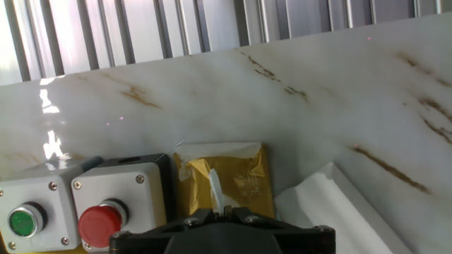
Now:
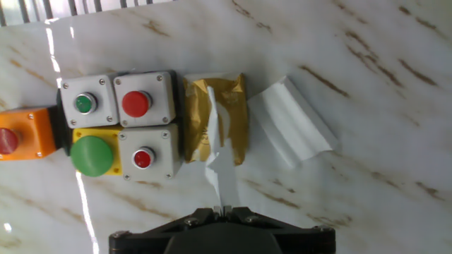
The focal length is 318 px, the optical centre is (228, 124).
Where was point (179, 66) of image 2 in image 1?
[174, 149]
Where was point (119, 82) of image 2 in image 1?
[79, 186]
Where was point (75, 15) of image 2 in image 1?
[27, 80]
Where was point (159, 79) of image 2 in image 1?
[139, 180]
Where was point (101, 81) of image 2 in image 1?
[52, 185]
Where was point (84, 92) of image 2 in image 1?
[26, 203]
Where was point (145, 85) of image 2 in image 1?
[119, 190]
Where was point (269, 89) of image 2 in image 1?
[309, 182]
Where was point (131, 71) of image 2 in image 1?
[104, 157]
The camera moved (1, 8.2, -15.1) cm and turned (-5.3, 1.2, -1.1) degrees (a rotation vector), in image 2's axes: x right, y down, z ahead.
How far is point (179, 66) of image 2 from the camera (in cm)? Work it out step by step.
In image 1: (174, 149)
Lens distortion: small
With the camera's turn undone = (174, 149) rotated by (5.3, -1.2, 1.1) degrees = (167, 118)
Disparity in y = 118 - 66 = 52 px
Pixels from centre = 118 - 124 = -6 px
Depth = (focal length × move down - pixels from centre × move ahead) / disparity = (318 × 8.2 - (-6) × (-15.1)) / 52 = (2607.6 - 90.6) / 52 = 2517 / 52 = 48.4 cm
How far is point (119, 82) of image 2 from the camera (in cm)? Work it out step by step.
In image 1: (79, 186)
Lens distortion: small
With the camera's turn undone = (79, 186) rotated by (5.3, -1.2, 1.1) degrees = (72, 153)
Disparity in y = 153 - 82 = 71 px
Pixels from centre = 153 - 124 = 29 px
Depth = (focal length × move down - pixels from centre × move ahead) / disparity = (318 × 8.2 - 29 × (-15.1)) / 71 = (2607.6 - (-437.9)) / 71 = 3045.5 / 71 = 42.9 cm
